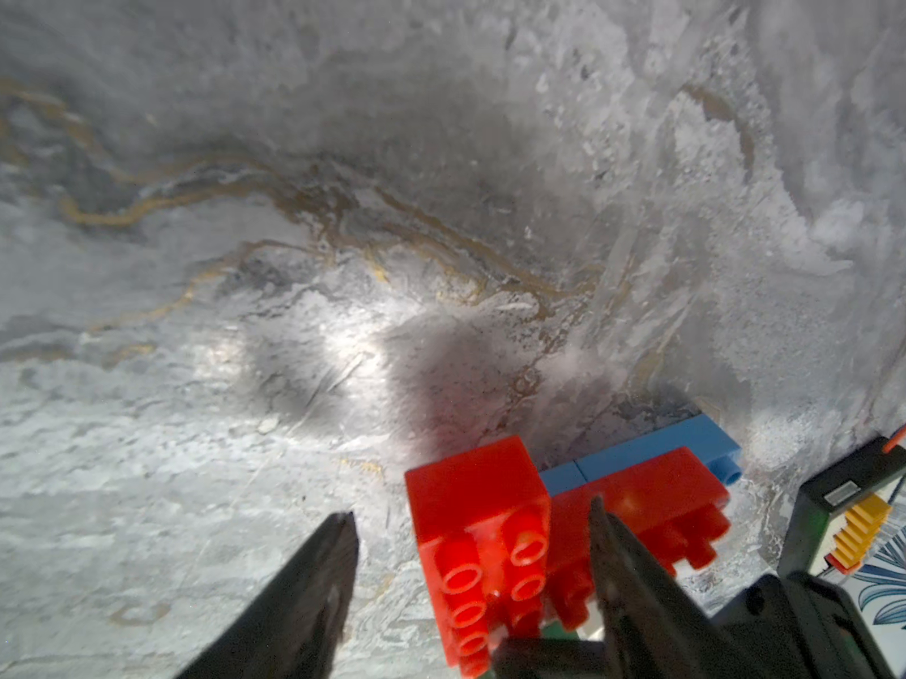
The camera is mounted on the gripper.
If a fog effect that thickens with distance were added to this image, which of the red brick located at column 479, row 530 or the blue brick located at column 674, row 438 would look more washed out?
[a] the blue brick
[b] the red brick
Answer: a
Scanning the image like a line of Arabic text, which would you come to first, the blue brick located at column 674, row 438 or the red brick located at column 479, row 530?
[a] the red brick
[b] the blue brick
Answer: b
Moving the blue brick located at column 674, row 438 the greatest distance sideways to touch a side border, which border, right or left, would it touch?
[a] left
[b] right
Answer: a
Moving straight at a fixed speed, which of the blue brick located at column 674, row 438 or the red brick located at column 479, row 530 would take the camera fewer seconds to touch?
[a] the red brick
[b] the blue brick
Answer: a
